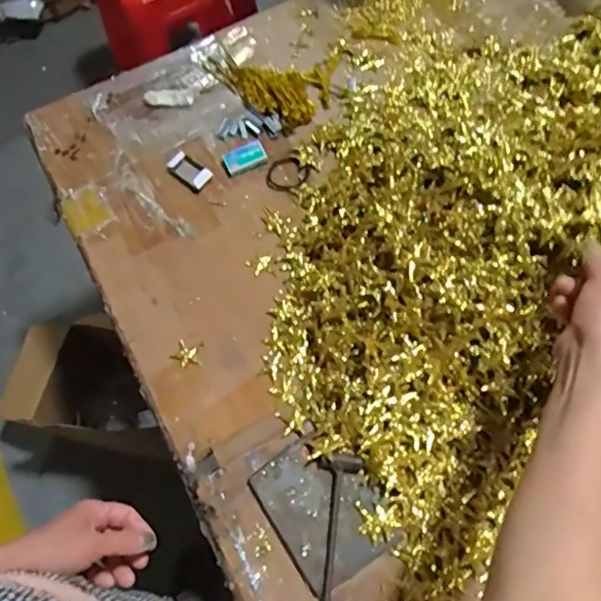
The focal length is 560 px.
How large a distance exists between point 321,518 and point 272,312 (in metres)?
0.23

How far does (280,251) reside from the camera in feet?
2.23

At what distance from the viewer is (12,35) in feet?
5.96

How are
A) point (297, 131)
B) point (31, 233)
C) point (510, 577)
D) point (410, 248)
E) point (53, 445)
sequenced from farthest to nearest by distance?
1. point (31, 233)
2. point (53, 445)
3. point (297, 131)
4. point (410, 248)
5. point (510, 577)

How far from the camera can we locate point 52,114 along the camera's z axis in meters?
0.77

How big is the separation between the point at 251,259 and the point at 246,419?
191 millimetres

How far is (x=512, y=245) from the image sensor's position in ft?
1.67

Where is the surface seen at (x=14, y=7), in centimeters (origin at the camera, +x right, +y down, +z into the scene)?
(-90.6, -92.7, 178.4)

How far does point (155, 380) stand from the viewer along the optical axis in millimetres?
620

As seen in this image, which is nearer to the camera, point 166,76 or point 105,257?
point 105,257

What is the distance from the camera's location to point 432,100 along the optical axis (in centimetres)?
74.7

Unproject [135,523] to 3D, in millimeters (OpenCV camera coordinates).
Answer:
(-150, 203, 512)

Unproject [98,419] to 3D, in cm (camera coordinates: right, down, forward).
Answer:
(-45.3, 26.6, 126.2)

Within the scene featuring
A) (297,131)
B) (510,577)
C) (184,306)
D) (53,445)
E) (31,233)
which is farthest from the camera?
(31,233)

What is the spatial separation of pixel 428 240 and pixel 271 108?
12.82 inches

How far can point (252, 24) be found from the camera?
2.718 ft

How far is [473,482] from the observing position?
557 mm

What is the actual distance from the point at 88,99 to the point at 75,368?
624 mm

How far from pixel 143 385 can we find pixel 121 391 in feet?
2.28

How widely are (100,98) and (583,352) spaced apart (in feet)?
2.26

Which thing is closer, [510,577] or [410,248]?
[510,577]

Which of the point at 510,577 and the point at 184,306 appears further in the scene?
the point at 184,306

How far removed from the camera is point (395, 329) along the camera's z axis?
0.55 m
